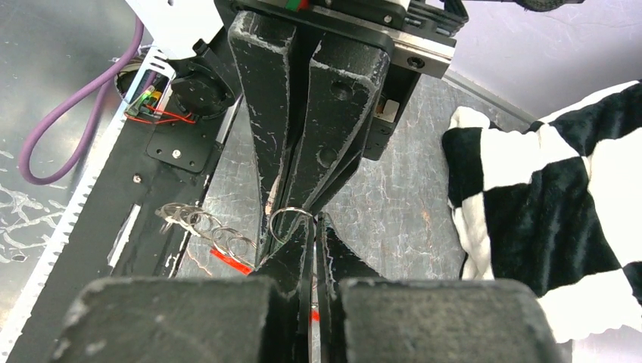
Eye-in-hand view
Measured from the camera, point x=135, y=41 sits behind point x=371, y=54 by 206 millimeters.
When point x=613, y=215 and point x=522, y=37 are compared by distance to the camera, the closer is point x=613, y=215.
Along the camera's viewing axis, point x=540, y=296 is 426 millimeters out.
